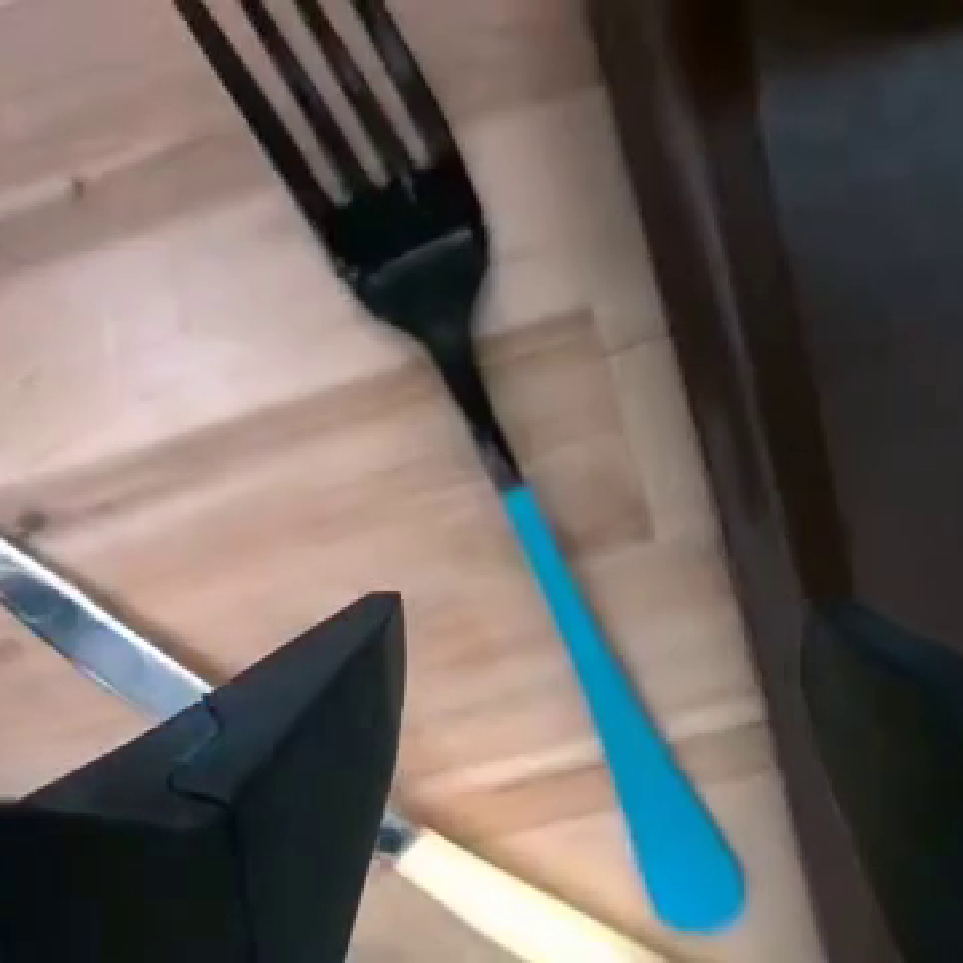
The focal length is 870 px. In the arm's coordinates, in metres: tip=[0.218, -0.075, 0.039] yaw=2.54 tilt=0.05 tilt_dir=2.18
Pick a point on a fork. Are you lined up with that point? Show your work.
Fork: at (477, 426)
Spot straight below the gripper: (582, 503)
Error right in the picture ≈ -0.017 m
Error up in the picture ≈ 0.016 m
Picture right, in the arm's axes = (cos(yaw), sin(yaw)) = (cos(2.54), sin(2.54)) = (-0.824, 0.566)
Picture up, in the arm's axes = (-sin(yaw), cos(yaw)) = (-0.566, -0.824)
Move = error right * picture right + error up * picture up = -0.017 * (-0.824, 0.566) + 0.016 * (-0.566, -0.824) = (0.005, -0.023) m
Goal = tip + move = (0.218, -0.075) + (0.005, -0.023) = (0.223, -0.098) m
Length of the move = sqrt(0.005^2 + (-0.023)^2) = 0.024 m
Lined up (within 0.02 m)? 0.024 >= 0.02, so no
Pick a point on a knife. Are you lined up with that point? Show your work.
Knife: at (73, 621)
Spot straight below the gripper: (582, 503)
Error right in the picture ≈ -0.095 m
Error up in the picture ≈ -0.023 m
Picture right, in the arm's axes = (cos(yaw), sin(yaw)) = (cos(2.54), sin(2.54)) = (-0.824, 0.566)
Picture up, in the arm's axes = (-sin(yaw), cos(yaw)) = (-0.566, -0.824)
Move = error right * picture right + error up * picture up = -0.095 * (-0.824, 0.566) + (-0.023) * (-0.566, -0.824) = (0.091, -0.035) m
Goal = tip + move = (0.218, -0.075) + (0.091, -0.035) = (0.309, -0.110) m
Length of the move = sqrt(0.091^2 + (-0.035)^2) = 0.097 m
Lined up (within 0.02 m)? 0.097 >= 0.02, so no
